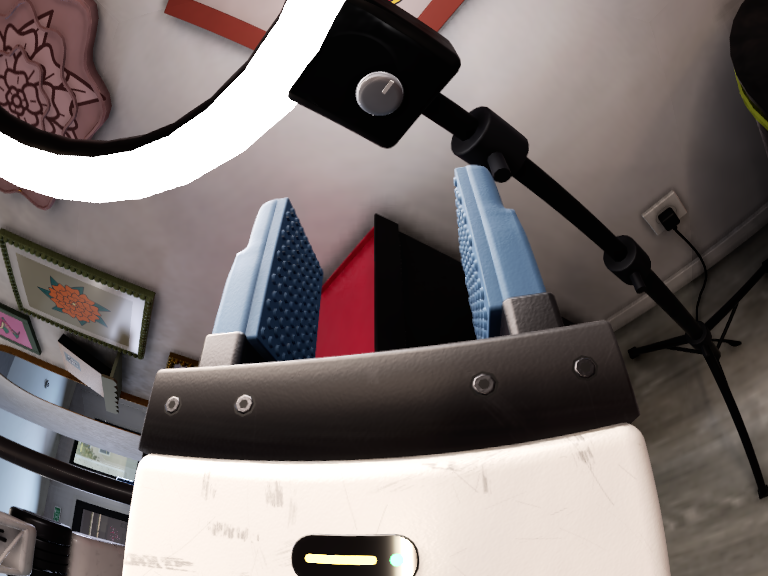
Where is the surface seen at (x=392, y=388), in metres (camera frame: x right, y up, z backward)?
(0.001, -0.017, -0.065)

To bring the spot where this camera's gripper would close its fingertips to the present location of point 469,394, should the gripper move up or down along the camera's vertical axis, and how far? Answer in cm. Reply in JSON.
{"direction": "down", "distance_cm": 3.8}

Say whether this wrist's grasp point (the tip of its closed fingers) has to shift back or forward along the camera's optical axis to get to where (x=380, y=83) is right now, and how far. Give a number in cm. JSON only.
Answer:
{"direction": "forward", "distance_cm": 5.9}

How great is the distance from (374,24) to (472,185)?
0.14 m

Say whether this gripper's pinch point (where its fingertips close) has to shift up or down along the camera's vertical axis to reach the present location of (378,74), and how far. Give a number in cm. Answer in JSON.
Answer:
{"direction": "up", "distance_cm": 9.2}

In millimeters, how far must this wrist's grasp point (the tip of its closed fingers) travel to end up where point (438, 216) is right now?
538

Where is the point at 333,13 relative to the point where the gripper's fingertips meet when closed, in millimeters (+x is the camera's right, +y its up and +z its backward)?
(-26, 125, -42)

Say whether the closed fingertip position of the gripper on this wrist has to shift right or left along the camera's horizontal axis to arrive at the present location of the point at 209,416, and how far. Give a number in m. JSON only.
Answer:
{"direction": "left", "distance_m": 0.032}

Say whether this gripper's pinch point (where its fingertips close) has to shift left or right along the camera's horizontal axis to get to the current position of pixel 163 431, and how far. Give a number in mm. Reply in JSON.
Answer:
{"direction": "left", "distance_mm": 43}

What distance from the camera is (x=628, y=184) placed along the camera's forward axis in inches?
22.96

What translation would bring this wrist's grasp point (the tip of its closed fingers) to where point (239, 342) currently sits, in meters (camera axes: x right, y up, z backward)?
(-0.032, -0.033, 0.045)

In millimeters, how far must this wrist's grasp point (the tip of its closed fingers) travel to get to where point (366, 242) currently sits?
530

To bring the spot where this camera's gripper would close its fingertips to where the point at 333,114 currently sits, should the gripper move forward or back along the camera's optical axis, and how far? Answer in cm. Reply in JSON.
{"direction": "forward", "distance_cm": 9.4}

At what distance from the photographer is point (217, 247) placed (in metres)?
0.69

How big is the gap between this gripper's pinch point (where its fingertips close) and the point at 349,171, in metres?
0.48

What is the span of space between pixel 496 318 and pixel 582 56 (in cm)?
52.3

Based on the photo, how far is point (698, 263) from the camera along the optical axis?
2.386 feet

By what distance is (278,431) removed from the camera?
6.3 cm

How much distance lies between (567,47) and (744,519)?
943mm

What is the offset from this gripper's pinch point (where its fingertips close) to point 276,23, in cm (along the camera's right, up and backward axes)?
(-6.2, 13.5, -5.9)
